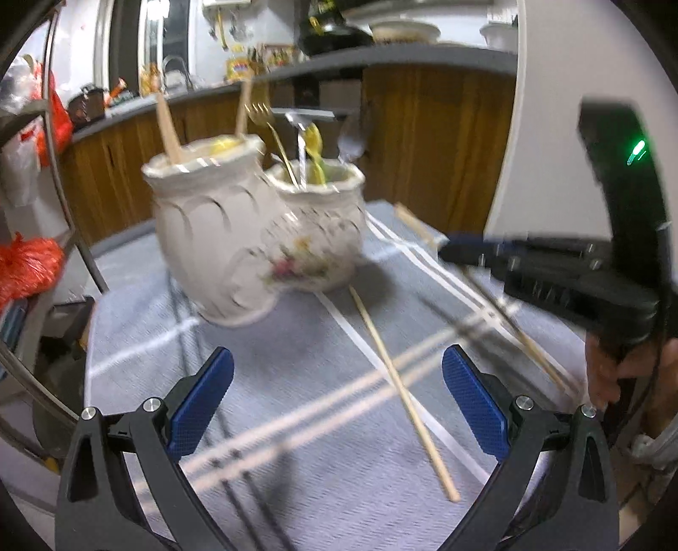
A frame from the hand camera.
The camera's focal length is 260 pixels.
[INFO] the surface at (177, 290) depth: 22.5 cm
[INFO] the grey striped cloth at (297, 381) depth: 16.7 cm
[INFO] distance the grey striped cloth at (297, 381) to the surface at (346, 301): 8.6 cm
